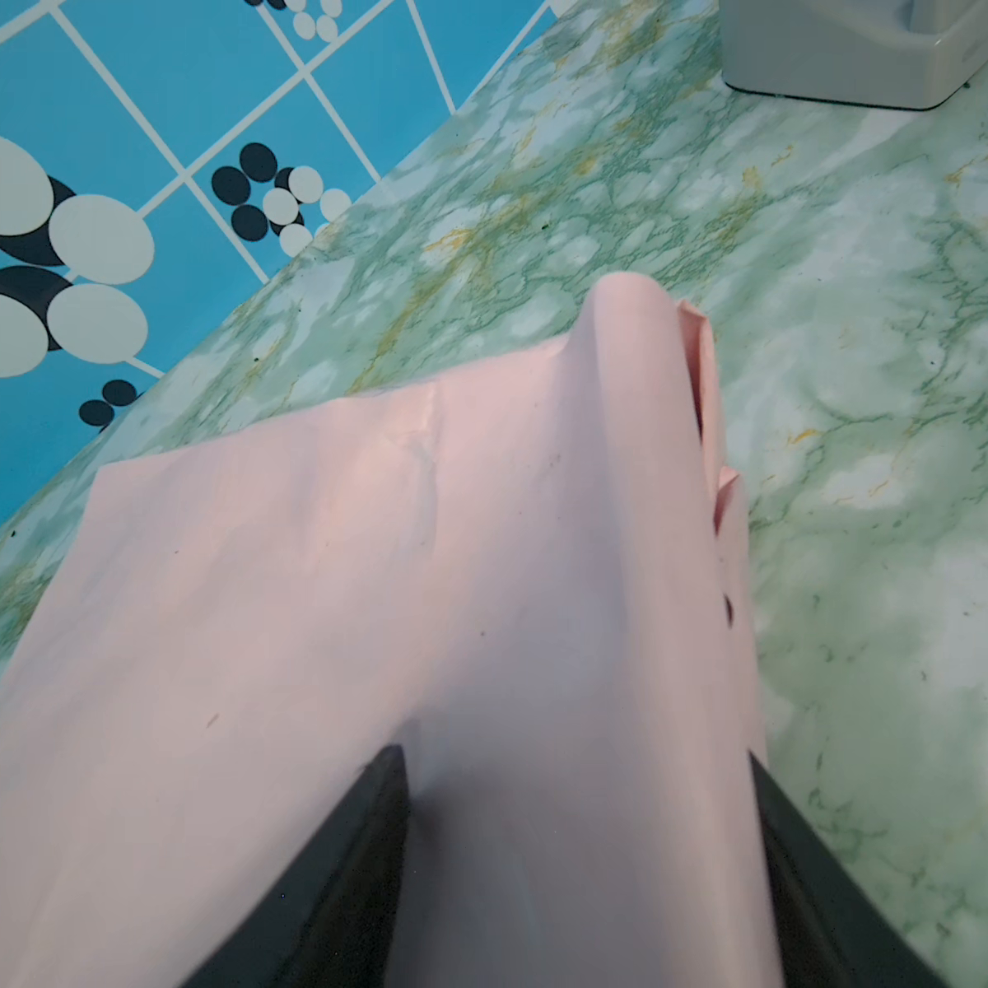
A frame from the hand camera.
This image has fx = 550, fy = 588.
What is the Euclidean distance from the gripper fingertips to the paper-covered ridge at [508, 556]?
[A] 1.5 in [B] 2.1 in
-> [A]
